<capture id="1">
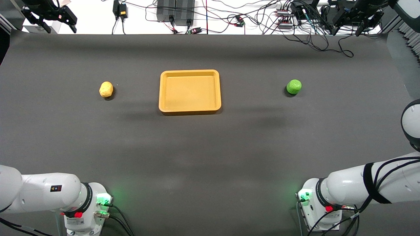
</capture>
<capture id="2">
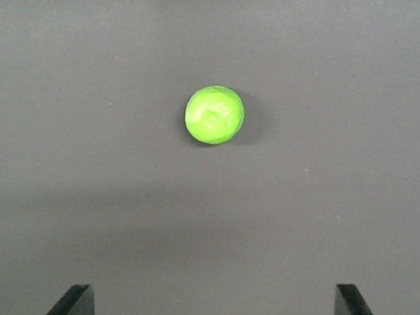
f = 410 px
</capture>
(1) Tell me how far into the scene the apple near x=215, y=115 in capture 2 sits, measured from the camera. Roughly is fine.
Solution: 511 millimetres
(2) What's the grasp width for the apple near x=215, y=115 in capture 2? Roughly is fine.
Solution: 77 millimetres
